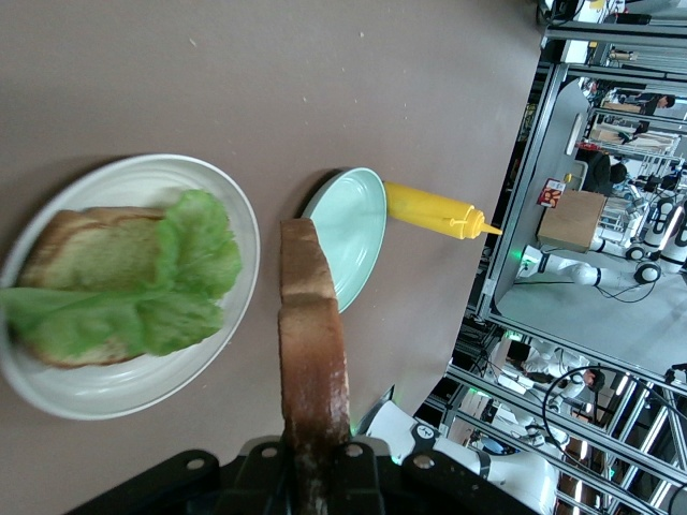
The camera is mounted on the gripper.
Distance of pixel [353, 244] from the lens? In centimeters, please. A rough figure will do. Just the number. 59
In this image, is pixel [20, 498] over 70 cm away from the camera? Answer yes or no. no
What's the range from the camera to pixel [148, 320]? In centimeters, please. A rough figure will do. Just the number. 30
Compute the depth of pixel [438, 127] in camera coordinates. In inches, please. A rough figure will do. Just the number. 29
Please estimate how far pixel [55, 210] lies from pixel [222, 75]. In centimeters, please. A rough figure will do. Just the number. 16
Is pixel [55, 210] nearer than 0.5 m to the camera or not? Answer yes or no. yes
